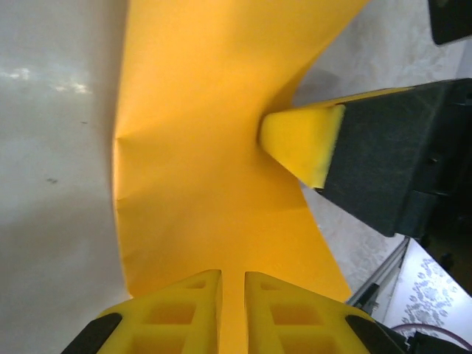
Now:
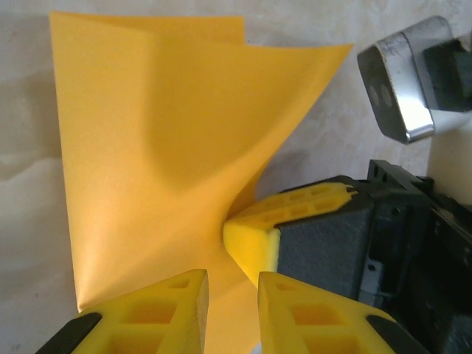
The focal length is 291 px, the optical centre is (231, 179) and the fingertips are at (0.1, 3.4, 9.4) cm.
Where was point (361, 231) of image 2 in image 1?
[435, 112]
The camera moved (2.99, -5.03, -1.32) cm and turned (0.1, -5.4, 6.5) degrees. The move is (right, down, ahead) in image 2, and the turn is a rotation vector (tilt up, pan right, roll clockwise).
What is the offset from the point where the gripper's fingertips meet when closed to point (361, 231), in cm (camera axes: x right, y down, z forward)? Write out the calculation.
In image 1: (435, 112)
Lens distortion: small
Without the rotation = (435, 112) rotated by (-0.1, 5.4, -6.5) degrees = (469, 82)
Disparity in y = 82 − 231 = -149 px
Pixels from centre = 82 − 179 = -97 px
Depth = (focal length × move down − pixels from centre × move ahead) ÷ disparity = (291 × (-5.03) − (-97) × (-1.32)) ÷ (-149) = (-1463.73 − 128.04) ÷ (-149) = -1591.77 ÷ (-149) = 10.7 cm
Right of the camera = (x − centre x) × depth ÷ focal length = (361 − 231) × 10.7 ÷ 291 = 4.8 cm
Down from the camera = (y − centre y) × depth ÷ focal length = (231 − 179) × 10.7 ÷ 291 = 1.9 cm
Offset = (right, down, depth) − fingertips = (4.8, 1.9, 10.7) − (0.1, 3.4, 9.4) = (4.7, -1.5, 1.3) cm
Between the fingers? no
